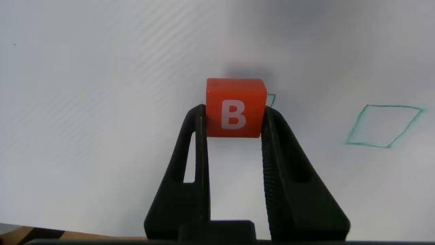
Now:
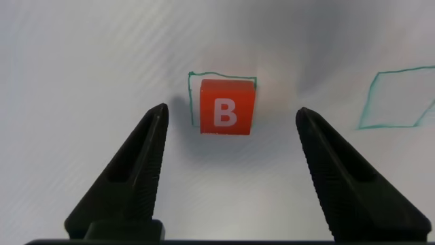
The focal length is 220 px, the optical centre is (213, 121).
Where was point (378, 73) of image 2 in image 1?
[367, 105]
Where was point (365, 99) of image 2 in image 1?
[354, 122]
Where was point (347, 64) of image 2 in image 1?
[345, 96]
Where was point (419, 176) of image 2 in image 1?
[385, 185]
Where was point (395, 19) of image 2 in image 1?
[385, 69]
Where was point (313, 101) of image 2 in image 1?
[315, 119]
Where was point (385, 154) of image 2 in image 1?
[362, 165]
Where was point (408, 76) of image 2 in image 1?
[389, 110]
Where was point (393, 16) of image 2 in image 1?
[384, 67]
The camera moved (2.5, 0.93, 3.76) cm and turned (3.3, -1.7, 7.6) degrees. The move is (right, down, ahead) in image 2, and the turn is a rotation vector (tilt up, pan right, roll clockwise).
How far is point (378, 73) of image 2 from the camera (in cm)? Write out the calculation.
In image 1: (367, 105)
Lens distortion: small
Corrected for the turn = (367, 105) rotated by (-3.3, 1.7, -7.6) degrees = (373, 96)
Parallax in y = 96 - 73 = 23 px
Pixels from centre = 96 - 121 = -25 px
Depth = (focal length · move down - pixels from centre · move ahead) / parallax = (220 · 0.93 - (-25) · 3.76) / 23 = (204.6 - (-94)) / 23 = 298.6 / 23 = 13.0 cm
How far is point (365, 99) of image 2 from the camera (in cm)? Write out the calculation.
In image 1: (354, 122)
Lens distortion: small
Corrected for the turn = (354, 122) rotated by (-3.3, 1.7, -7.6) degrees = (363, 115)
Parallax in y = 115 - 99 = 16 px
Pixels from centre = 115 - 121 = -6 px
Depth = (focal length · move down - pixels from centre · move ahead) / parallax = (220 · 0.93 - (-6) · 3.76) / 16 = (204.6 - (-22.56)) / 16 = 227.16 / 16 = 14.2 cm
